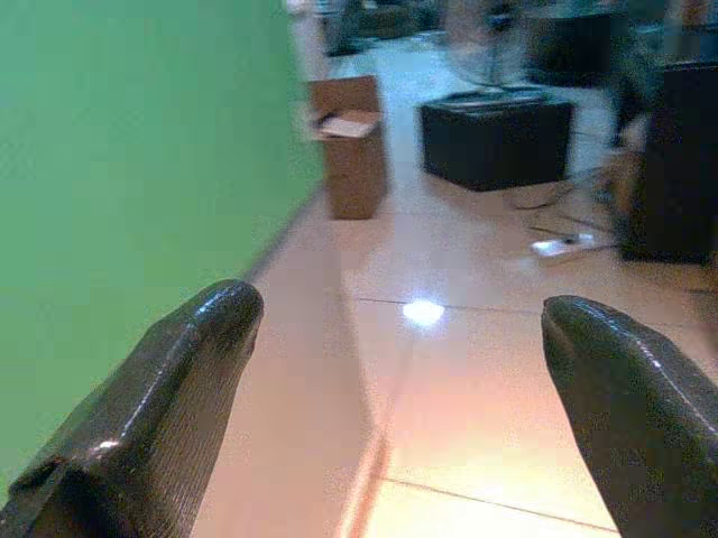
extra depth of the point at x=516, y=509 over the point at x=588, y=455	69.9 cm.
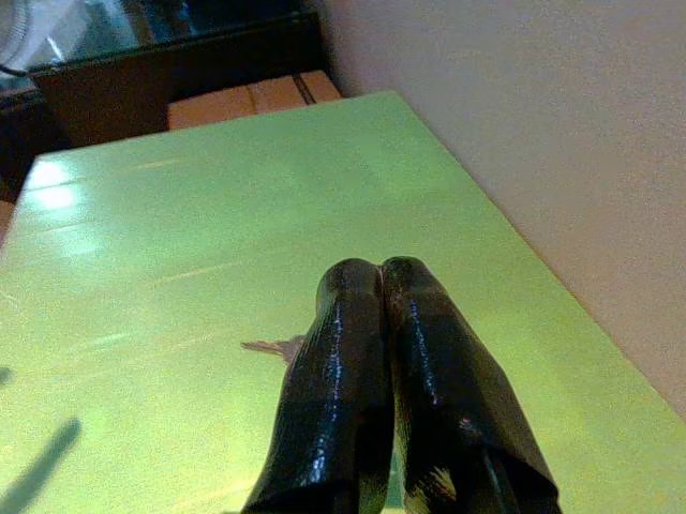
extra depth of the point at x=584, y=324 over the point at x=654, y=416	4.6 cm.
